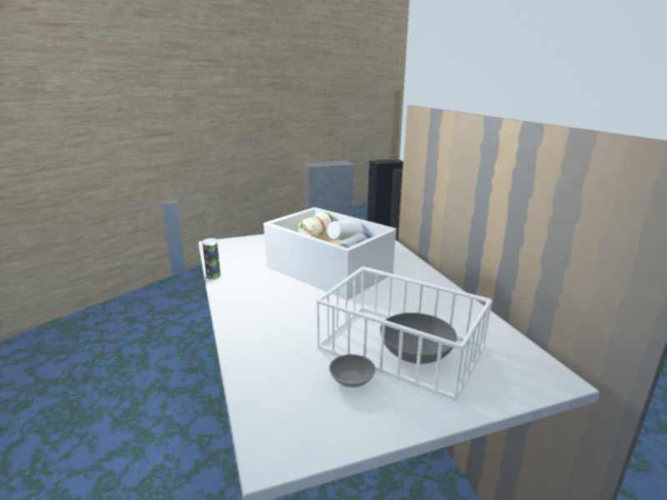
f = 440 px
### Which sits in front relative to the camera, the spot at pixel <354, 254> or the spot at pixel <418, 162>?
The spot at pixel <354, 254>.

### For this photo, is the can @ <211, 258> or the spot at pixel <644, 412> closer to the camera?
The spot at pixel <644, 412>.

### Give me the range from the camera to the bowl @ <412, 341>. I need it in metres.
Approximately 1.15 meters.

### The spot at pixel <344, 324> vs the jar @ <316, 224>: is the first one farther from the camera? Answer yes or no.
No.

